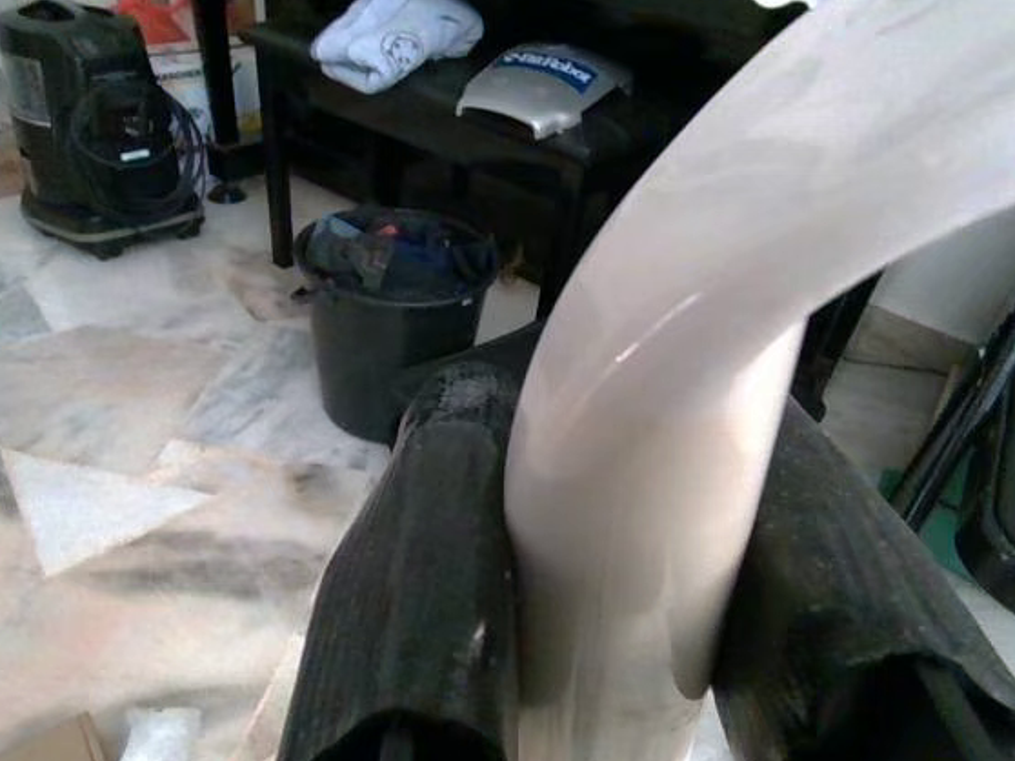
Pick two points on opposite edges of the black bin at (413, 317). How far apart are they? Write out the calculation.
True span ≈ 23.7 cm
Opposite edges: (314, 337), (483, 304)
Span in the image = √((483 - 314)² + (337 - 304)²) = 172 px
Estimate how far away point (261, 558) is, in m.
0.90
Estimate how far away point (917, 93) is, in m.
0.06
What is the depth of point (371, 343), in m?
0.95
